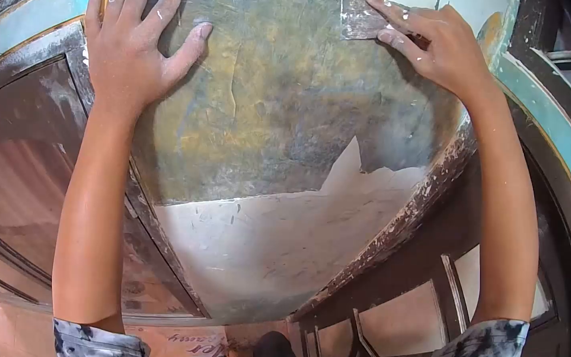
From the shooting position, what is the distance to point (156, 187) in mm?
367

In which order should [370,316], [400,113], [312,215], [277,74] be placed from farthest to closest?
[370,316] > [312,215] > [400,113] > [277,74]

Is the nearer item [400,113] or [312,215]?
[400,113]

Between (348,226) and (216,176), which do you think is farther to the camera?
(348,226)

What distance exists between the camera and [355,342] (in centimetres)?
92.0

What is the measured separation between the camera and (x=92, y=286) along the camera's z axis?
0.539 feet

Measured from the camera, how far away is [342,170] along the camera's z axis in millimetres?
434

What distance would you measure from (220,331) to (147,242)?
5.205ft

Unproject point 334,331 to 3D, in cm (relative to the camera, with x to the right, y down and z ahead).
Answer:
(30.5, 81.1, 113.4)

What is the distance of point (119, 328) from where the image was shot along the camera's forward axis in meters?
0.19

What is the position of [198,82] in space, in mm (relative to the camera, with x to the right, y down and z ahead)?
(-94, -112, 252)

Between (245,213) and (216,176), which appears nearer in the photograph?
(216,176)

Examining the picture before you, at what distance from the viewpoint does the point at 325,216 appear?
54.9 cm

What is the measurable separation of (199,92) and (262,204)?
254 mm

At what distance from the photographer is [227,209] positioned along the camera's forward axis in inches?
17.94

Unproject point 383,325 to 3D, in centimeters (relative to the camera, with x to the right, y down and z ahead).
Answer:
(39.6, 52.7, 75.3)

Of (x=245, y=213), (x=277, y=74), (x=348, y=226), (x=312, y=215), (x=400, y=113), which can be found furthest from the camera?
(x=348, y=226)

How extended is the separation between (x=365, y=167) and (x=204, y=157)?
0.929ft

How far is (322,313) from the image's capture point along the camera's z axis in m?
1.38

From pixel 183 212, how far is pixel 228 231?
11.7cm

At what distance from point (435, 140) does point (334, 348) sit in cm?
118.9

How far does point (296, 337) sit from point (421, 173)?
5.851 ft

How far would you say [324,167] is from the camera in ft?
1.36
